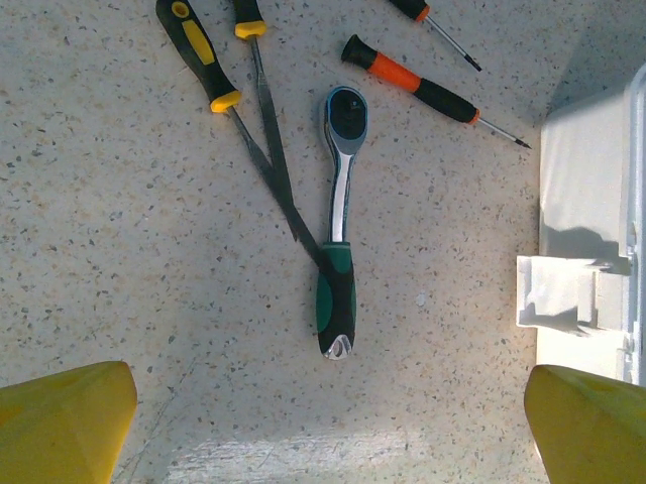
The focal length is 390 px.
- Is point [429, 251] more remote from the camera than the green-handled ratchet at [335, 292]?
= yes
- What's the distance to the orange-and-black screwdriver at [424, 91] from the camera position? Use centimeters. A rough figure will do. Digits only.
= 24
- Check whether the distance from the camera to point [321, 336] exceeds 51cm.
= no
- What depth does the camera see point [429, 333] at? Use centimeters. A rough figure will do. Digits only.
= 25
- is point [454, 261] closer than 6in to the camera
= no
